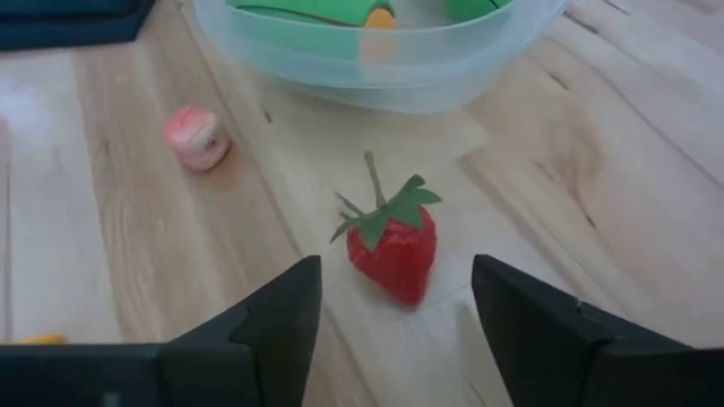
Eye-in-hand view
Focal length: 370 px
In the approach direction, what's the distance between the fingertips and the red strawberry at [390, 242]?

1.0cm

